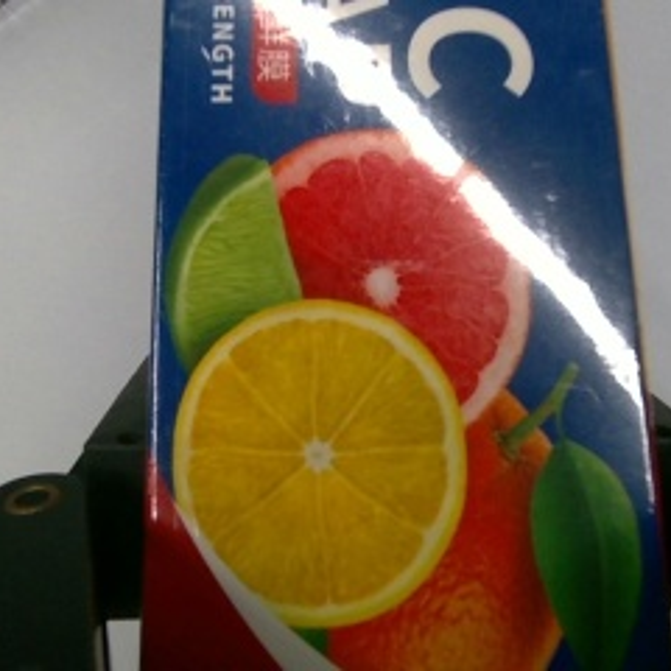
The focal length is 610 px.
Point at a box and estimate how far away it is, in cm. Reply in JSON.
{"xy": [403, 501], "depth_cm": 6.9}
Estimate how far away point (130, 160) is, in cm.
25.1
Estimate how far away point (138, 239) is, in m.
0.245
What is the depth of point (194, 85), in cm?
7.9
